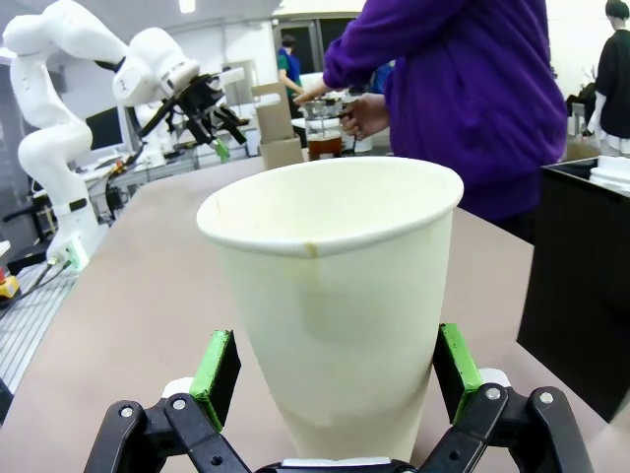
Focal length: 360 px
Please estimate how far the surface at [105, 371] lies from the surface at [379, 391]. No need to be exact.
284 millimeters.

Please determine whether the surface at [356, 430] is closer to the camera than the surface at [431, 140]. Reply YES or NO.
YES.

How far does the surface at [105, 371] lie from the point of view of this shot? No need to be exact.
277 millimeters.

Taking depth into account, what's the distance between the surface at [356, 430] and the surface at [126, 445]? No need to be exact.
76 millimeters.

